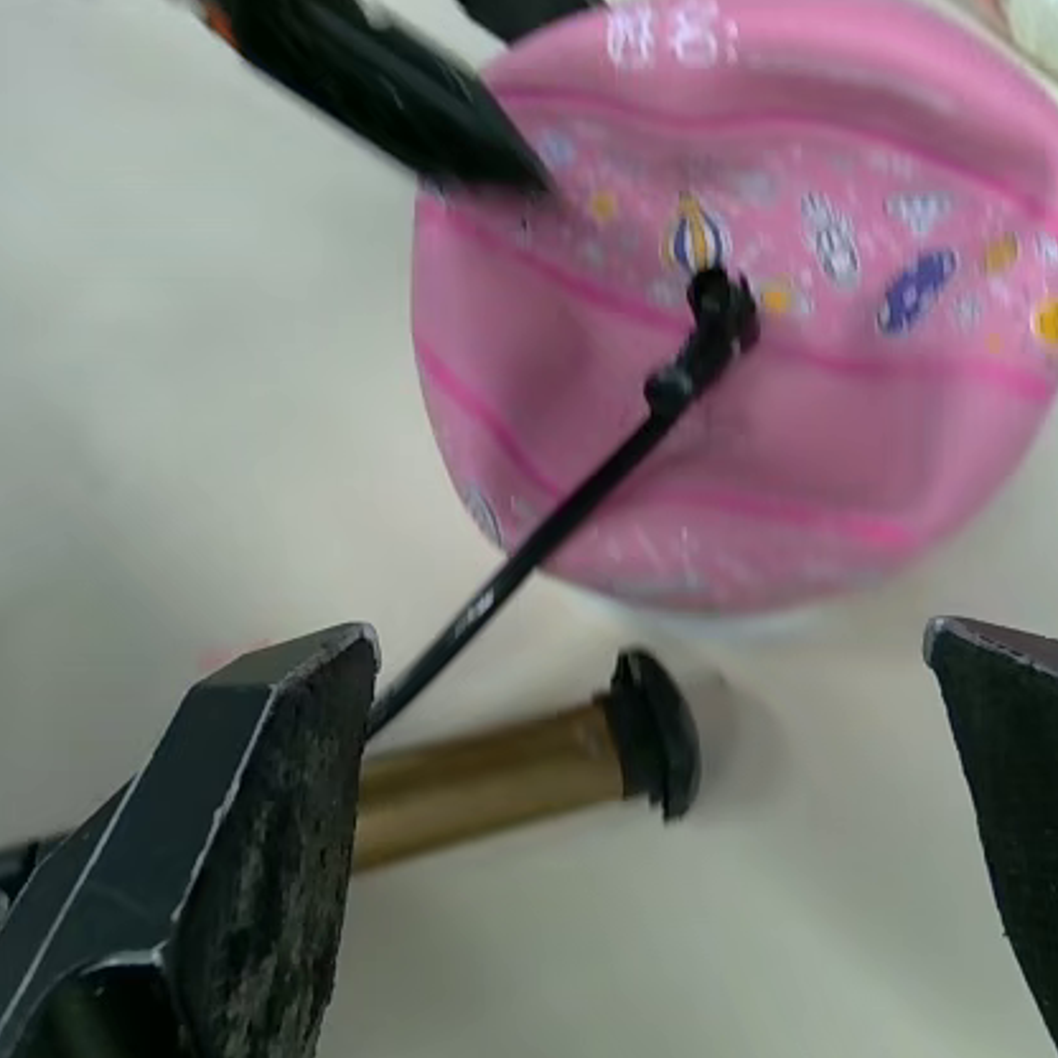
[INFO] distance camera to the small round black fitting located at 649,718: 25.1 cm
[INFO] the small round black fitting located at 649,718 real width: 2.0 cm
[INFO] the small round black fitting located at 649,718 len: 4.5 cm
